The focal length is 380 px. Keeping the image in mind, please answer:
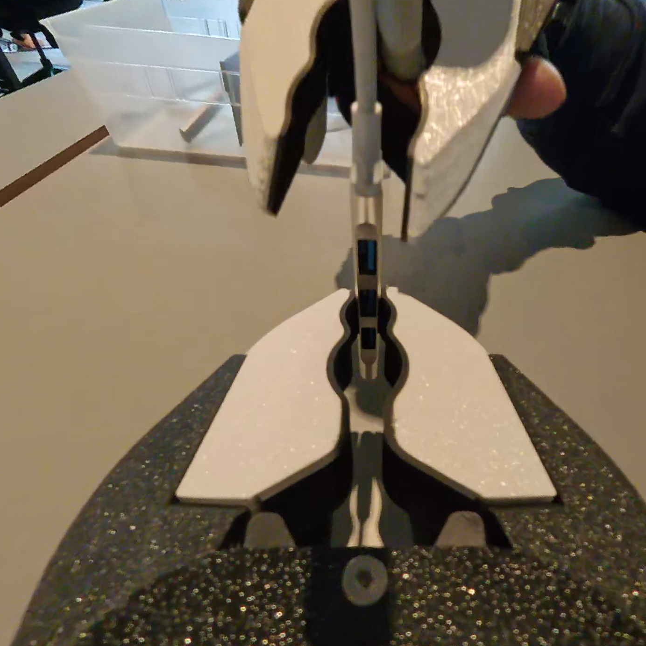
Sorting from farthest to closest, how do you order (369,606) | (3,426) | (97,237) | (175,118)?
1. (175,118)
2. (97,237)
3. (3,426)
4. (369,606)

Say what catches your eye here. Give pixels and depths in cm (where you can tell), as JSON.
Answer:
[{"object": "grey table", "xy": [115, 314], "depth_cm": 25.4}, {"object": "thin white USB hub", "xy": [367, 261], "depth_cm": 10.2}, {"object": "clear plastic bin", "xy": [139, 62]}]

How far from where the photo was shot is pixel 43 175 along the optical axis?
384 mm

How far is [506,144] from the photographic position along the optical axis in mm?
426

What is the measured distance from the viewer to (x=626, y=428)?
18.0 cm

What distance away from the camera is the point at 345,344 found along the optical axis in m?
0.099

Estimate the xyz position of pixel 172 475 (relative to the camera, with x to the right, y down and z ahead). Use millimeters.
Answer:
(-25, 27, 70)

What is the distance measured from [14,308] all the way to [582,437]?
0.307 metres

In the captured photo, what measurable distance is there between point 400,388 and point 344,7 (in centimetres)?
11.5

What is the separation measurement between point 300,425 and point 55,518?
0.154m

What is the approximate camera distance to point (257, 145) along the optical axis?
0.113m

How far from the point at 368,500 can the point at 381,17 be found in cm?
19.6

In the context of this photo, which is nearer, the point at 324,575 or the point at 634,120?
the point at 324,575

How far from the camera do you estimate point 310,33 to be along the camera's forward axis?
11.1 cm

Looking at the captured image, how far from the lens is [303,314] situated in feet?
0.365

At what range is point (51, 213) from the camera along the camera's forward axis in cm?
33.5

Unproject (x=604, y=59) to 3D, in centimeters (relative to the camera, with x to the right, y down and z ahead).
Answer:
(17.8, -16.5, 21.6)

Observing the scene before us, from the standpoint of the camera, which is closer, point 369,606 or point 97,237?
point 369,606
